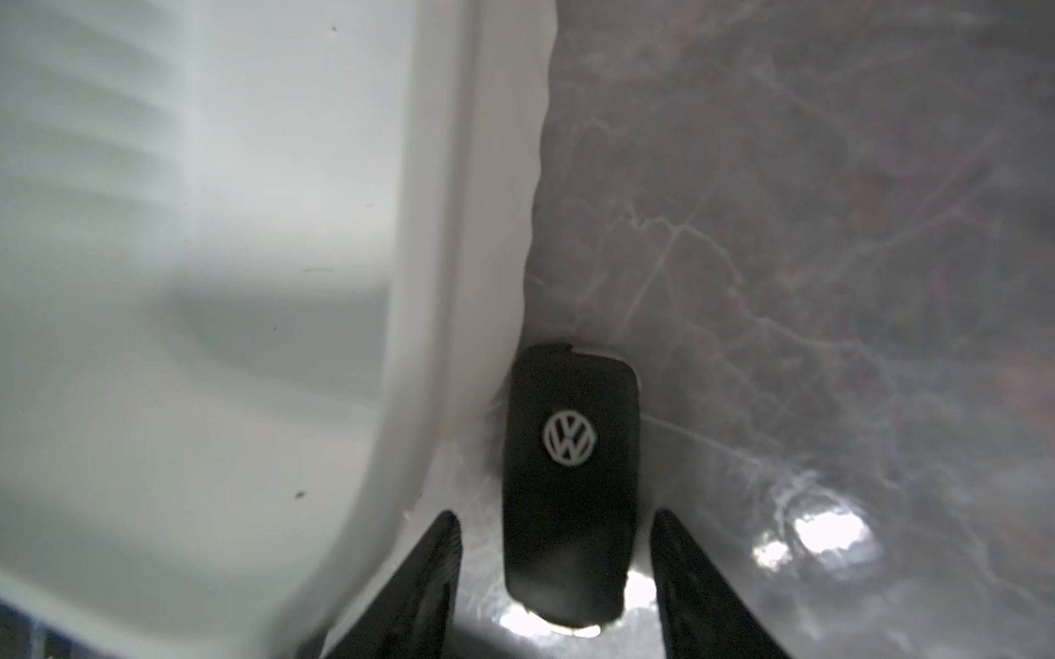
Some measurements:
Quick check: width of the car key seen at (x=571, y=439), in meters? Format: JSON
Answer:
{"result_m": 0.032}
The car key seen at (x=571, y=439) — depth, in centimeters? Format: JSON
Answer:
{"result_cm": 8.5}
